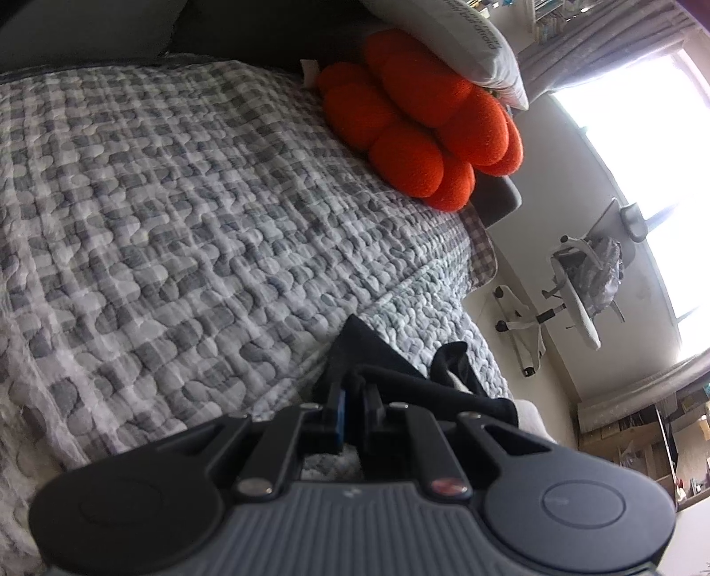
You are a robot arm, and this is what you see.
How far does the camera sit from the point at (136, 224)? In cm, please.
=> 19.2 cm
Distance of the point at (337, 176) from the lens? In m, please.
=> 0.394 m
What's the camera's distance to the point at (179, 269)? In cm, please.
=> 20.2 cm
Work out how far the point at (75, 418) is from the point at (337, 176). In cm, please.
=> 37.7 cm
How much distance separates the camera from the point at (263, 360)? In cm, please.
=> 21.2 cm
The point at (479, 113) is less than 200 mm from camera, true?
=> No
